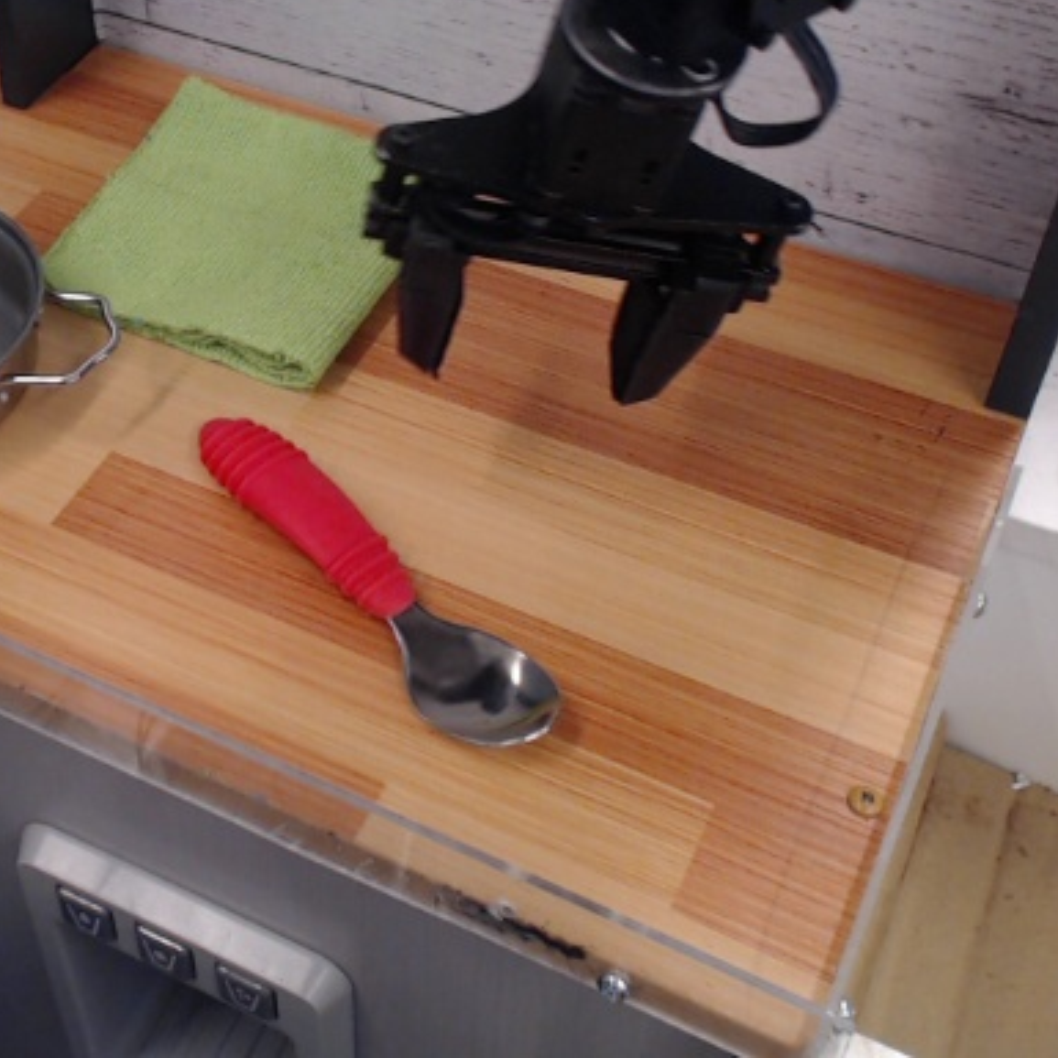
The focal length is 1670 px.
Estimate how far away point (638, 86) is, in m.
0.341
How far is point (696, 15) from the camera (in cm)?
32.9
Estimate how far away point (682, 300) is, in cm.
39.8
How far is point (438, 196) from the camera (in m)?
0.390
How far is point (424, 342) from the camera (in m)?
0.419
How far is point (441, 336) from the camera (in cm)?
41.7
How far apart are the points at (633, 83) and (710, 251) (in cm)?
6.9
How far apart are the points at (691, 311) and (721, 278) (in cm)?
1.2
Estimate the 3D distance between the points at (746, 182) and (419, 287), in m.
0.081
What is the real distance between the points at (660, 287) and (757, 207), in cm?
3.5
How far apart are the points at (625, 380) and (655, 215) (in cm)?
6.4
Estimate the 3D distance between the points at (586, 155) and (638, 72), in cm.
3.1
